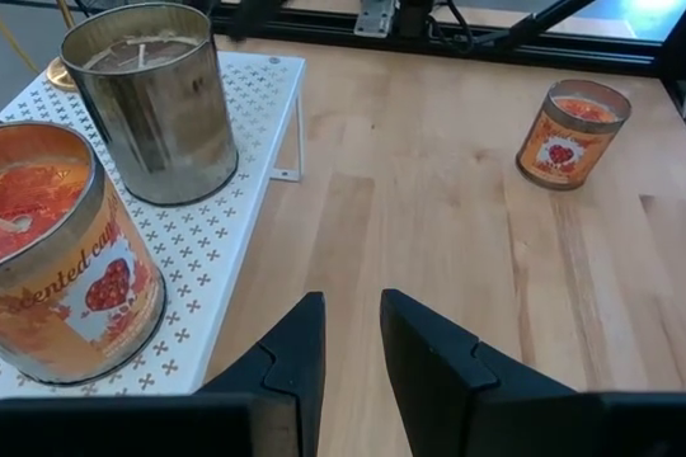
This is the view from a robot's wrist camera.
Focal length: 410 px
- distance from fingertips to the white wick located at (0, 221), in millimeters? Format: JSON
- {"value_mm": 137}
